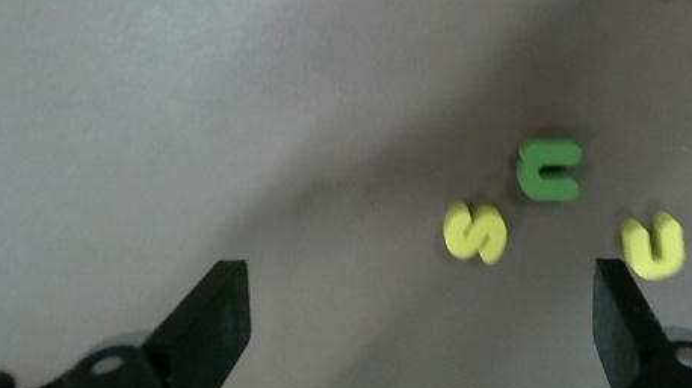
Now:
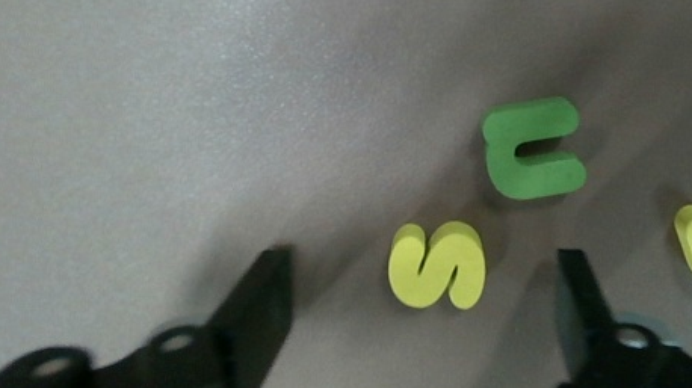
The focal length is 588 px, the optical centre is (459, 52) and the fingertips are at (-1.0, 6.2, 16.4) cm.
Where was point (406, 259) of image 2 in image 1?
[458, 226]
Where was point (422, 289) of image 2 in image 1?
[465, 246]
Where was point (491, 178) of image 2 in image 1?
[520, 183]
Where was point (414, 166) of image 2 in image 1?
[471, 167]
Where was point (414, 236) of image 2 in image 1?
[465, 211]
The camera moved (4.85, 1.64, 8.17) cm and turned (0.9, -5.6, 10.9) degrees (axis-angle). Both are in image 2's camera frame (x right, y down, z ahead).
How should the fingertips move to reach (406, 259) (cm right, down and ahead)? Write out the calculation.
In image 1: (458, 226)
Lens distortion: small
With the camera's turn undone = (458, 226) rotated by (-0.9, 5.6, -10.9) degrees = (550, 229)
Parallax in x = 550 - 406 = 144 px
Pixels from centre = 550 - 459 = 91 px
Depth = (focal length × move right - pixels from centre × move ahead) / parallax = (588 × 4.85 - 91 × 8.17) / 144 = (2851.8 - 743.47) / 144 = 2108.33 / 144 = 14.6 cm
Right of the camera = (x - centre x) × depth / focal length = (406 - 459) × 14.6 / 588 = -1.3 cm
Down from the camera = (y - centre y) × depth / focal length = (259 - 52) × 14.6 / 588 = 5.1 cm
From the fingertips = (right, down, depth) - fingertips = (-1.3, 5.1, 14.6) - (-1.0, 6.2, 16.4) = (-0.3, -1.1, -1.8) cm
Between the fingers? maybe
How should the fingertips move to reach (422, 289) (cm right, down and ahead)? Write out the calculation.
In image 1: (465, 246)
Lens distortion: small
With the camera's turn undone = (465, 246) rotated by (-0.9, 5.6, -10.9) degrees = (561, 248)
Parallax in x = 561 - 422 = 139 px
Pixels from centre = 561 - 459 = 102 px
Depth = (focal length × move right - pixels from centre × move ahead) / parallax = (588 × 4.85 - 102 × 8.17) / 139 = (2851.8 - 833.34) / 139 = 2018.46 / 139 = 14.5 cm
Right of the camera = (x - centre x) × depth / focal length = (422 - 459) × 14.5 / 588 = -0.9 cm
Down from the camera = (y - centre y) × depth / focal length = (289 - 52) × 14.5 / 588 = 5.8 cm
From the fingertips = (right, down, depth) - fingertips = (-0.9, 5.8, 14.5) - (-1.0, 6.2, 16.4) = (0.1, -0.4, -1.9) cm
Between the fingers? yes
